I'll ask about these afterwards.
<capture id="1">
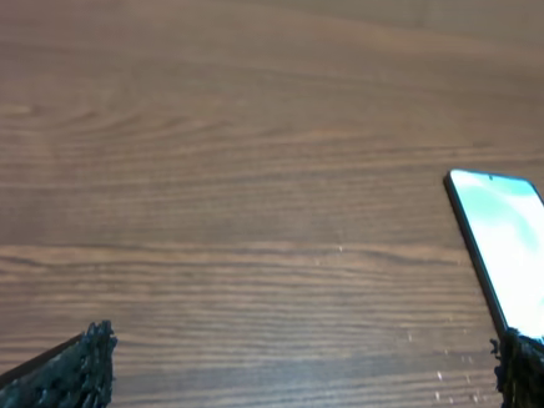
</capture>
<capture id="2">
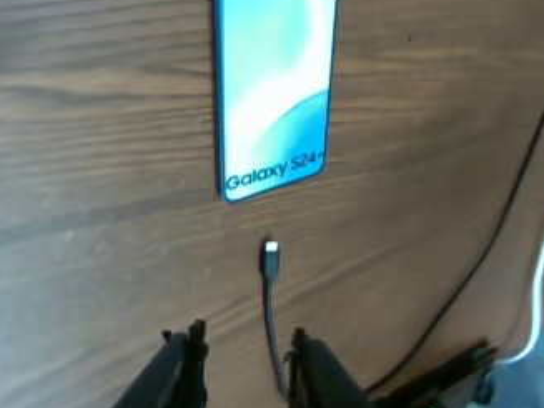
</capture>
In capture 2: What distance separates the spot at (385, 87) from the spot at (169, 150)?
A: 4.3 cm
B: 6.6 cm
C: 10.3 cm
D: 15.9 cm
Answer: D: 15.9 cm
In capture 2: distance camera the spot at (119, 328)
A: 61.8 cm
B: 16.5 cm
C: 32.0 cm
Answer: C: 32.0 cm
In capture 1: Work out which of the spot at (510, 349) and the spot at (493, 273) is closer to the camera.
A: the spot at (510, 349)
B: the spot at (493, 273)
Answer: A: the spot at (510, 349)
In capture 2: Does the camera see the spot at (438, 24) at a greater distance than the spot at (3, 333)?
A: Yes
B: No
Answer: A: Yes
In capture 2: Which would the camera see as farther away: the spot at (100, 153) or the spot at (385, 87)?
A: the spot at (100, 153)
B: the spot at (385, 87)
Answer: B: the spot at (385, 87)
